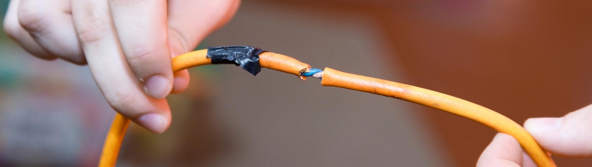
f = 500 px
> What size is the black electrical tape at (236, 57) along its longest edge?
2.5 centimeters
